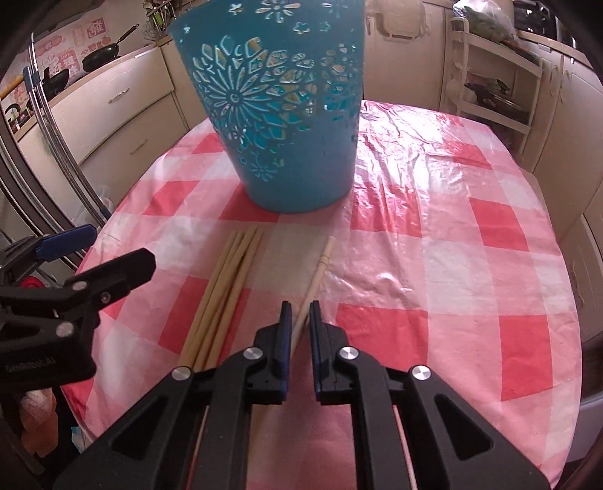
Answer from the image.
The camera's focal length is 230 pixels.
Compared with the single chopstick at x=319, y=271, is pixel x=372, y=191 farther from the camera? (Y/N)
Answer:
Y
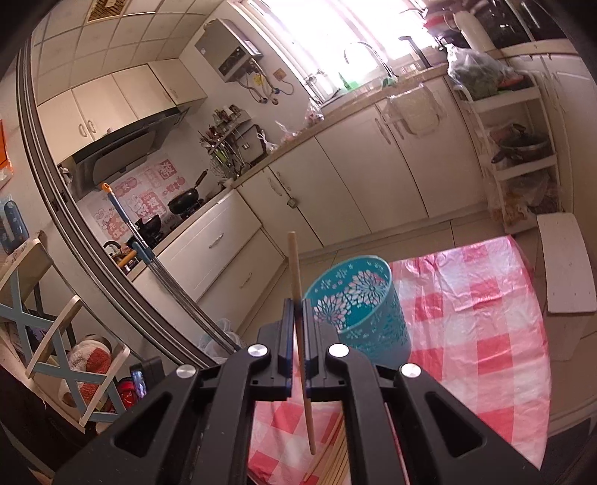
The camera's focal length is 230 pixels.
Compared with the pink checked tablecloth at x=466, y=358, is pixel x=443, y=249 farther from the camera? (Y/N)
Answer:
Y
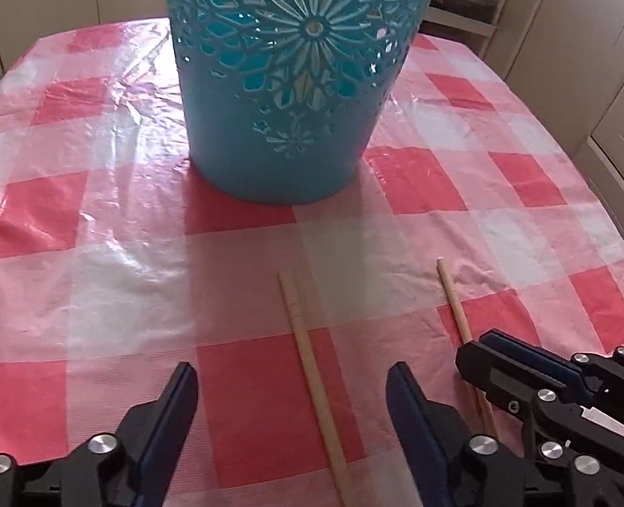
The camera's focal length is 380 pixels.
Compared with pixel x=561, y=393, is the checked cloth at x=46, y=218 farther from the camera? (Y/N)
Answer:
Y
